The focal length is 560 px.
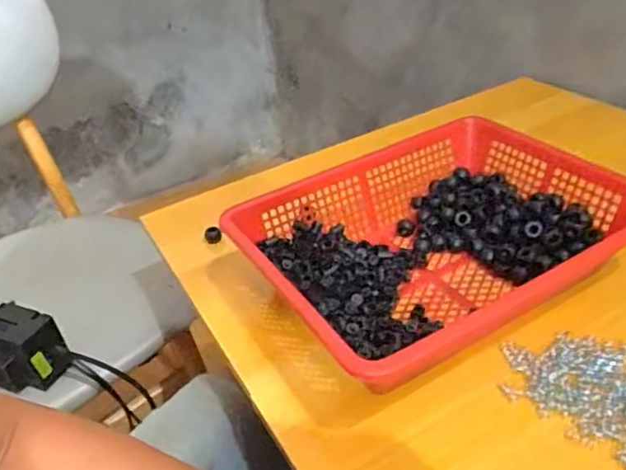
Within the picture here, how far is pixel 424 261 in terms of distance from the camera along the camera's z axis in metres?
0.508

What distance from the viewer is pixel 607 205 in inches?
18.42

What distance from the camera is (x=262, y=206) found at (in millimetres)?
490

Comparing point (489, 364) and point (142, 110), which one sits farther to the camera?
point (142, 110)

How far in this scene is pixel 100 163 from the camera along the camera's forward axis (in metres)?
1.488

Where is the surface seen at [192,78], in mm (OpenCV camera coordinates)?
(-359, -464, 1651)

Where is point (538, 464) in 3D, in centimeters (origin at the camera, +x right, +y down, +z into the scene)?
(13.8, 14.1, 34.7)

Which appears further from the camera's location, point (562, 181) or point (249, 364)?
point (562, 181)

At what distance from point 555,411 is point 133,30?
1528mm

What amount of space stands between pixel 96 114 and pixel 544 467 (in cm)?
141.7

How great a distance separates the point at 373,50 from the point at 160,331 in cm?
91.0

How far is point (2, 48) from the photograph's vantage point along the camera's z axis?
2.464 feet

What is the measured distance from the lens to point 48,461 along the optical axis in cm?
25.8

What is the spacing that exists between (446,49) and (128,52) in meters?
0.762

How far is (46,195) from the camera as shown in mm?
1429

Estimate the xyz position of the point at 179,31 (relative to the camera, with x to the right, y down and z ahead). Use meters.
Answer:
(-0.332, -0.503, 1.374)

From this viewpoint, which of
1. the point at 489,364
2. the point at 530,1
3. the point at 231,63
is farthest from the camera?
the point at 231,63

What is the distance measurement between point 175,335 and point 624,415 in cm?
46.5

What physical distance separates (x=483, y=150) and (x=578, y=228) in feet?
0.456

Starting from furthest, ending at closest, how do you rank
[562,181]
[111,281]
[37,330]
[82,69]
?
[82,69]
[111,281]
[37,330]
[562,181]

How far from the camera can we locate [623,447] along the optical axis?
34.7 cm

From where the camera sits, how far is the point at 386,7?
119.8 centimetres
